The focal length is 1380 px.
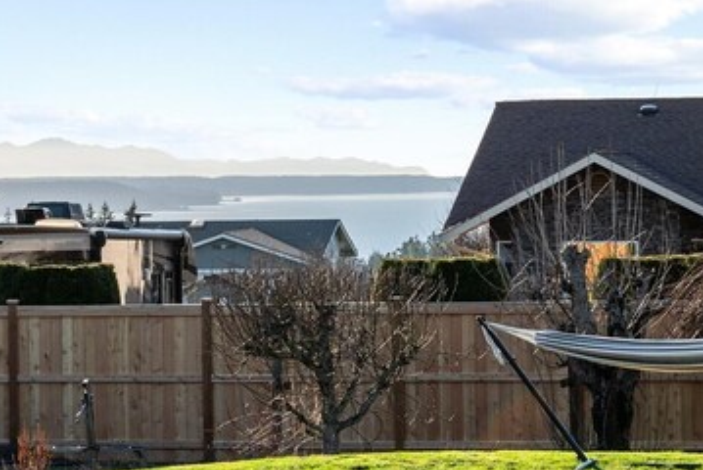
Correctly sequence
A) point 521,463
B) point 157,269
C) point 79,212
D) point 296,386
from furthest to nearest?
point 79,212 > point 157,269 > point 296,386 > point 521,463

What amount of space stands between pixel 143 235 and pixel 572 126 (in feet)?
26.1

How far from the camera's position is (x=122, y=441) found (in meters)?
15.4

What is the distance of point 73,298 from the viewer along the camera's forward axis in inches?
633

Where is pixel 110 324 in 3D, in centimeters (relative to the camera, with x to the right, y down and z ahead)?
(-272, 101, 1549)

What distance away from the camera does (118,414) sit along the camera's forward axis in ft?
50.8

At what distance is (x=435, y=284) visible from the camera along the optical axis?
50.4 feet

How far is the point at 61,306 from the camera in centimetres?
1574

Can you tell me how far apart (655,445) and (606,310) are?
7.21 ft

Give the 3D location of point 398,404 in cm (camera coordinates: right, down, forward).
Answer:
(50, 180, 1484)

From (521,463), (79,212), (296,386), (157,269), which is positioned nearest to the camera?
(521,463)

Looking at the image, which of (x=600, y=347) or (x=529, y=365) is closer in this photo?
(x=600, y=347)

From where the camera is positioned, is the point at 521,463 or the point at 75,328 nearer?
the point at 521,463

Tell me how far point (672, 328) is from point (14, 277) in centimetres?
754

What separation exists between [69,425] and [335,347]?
407 centimetres

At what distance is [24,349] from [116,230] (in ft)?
22.9

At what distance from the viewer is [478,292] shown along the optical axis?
619 inches

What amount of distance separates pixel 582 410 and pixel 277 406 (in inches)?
125

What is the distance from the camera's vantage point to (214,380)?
1519 cm

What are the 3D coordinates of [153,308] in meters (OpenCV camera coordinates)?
(-2.20, 0.82, 15.32)

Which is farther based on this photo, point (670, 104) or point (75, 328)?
point (670, 104)

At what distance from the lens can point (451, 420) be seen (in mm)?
15028

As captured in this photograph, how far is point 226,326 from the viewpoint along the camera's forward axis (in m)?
13.8
